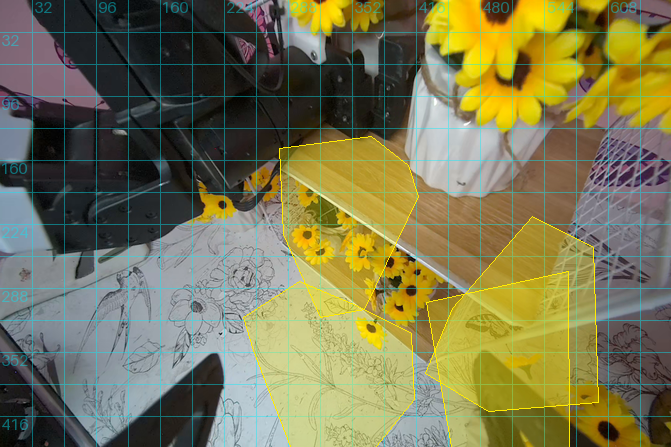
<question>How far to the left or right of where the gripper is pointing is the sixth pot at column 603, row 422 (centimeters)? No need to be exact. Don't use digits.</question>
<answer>right by twenty centimetres</answer>
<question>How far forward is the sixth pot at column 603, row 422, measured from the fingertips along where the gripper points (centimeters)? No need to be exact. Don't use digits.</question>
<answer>five centimetres</answer>
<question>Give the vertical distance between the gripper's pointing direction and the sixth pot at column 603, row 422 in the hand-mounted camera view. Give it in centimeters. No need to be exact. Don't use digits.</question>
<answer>down by thirteen centimetres</answer>
